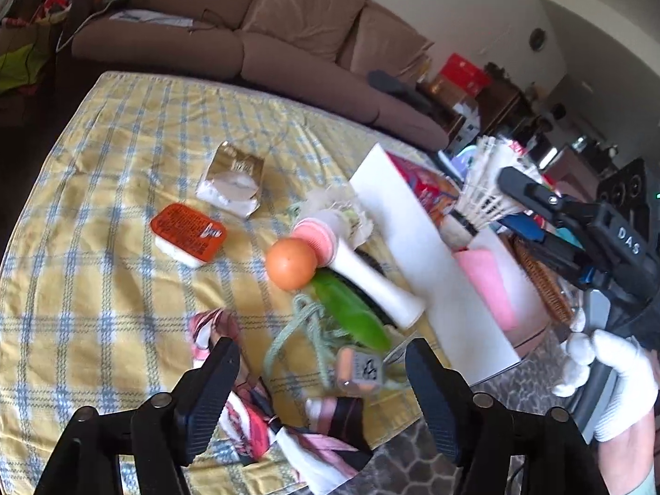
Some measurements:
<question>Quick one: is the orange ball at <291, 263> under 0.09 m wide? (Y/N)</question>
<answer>Y</answer>
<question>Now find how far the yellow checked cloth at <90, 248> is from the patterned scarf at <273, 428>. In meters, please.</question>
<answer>0.167 m</answer>
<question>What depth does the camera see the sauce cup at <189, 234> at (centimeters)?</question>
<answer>18.7 cm</answer>
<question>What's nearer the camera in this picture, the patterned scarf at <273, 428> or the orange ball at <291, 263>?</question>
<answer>The patterned scarf</answer>
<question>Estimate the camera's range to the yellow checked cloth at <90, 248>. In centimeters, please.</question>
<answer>15.1 cm</answer>
